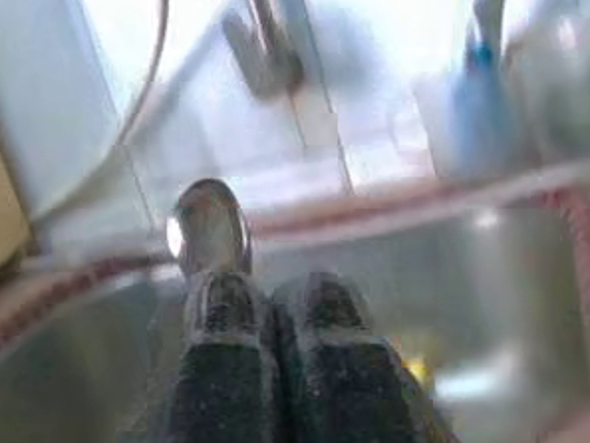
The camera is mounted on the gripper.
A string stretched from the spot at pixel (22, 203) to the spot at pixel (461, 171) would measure 16.7 in.
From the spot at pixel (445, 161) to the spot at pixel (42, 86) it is 14.8 in.
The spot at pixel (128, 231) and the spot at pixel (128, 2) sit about 8.2 in from each other.
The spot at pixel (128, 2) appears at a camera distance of 26.8 in.
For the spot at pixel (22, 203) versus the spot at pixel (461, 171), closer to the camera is the spot at pixel (461, 171).
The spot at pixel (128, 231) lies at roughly 29.6 in from the camera.
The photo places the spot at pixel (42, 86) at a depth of 28.6 in.
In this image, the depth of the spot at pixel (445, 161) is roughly 23.5 in.
